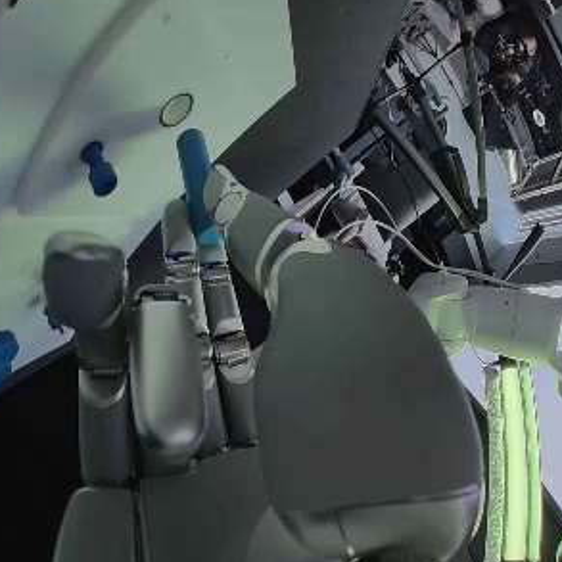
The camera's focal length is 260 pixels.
Which of these two is further from the camera: pixel (121, 200), pixel (463, 296)? Format: JSON
Answer: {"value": "pixel (463, 296)"}
Pixel (338, 96) is how far from the camera, in inches? Format: JSON
Answer: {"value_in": 12.8}
Out of pixel (317, 41) and pixel (142, 102), which one is the farther away? Format: JSON
Answer: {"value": "pixel (317, 41)"}
If I'm looking through this camera, how far away is pixel (146, 198), in inches? Format: JSON
Answer: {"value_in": 7.5}
What depth would a depth sensor at the camera report for pixel (340, 18), in inches? Format: JSON
Answer: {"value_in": 6.6}
